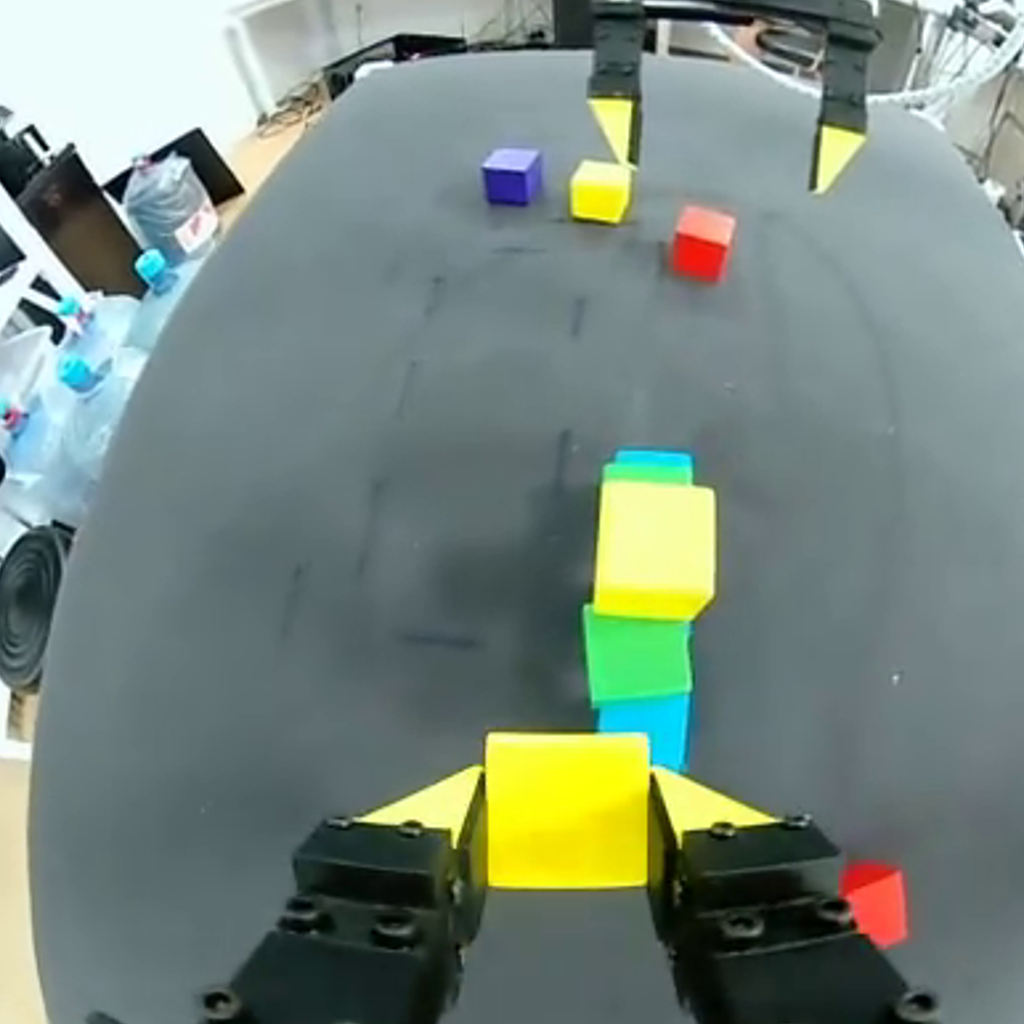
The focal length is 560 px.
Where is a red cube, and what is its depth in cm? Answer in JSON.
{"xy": [704, 240], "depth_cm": 26.4}
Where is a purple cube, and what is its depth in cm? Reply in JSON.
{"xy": [515, 168], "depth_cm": 29.0}
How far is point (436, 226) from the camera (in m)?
0.314
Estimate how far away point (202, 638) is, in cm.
23.0
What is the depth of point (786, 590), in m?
0.230
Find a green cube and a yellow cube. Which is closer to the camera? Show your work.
Green cube: pixel (638, 656), depth ≈ 16.5 cm
Yellow cube: pixel (656, 553), depth ≈ 14.3 cm
Depths: 14.3 < 16.5
Answer: yellow cube
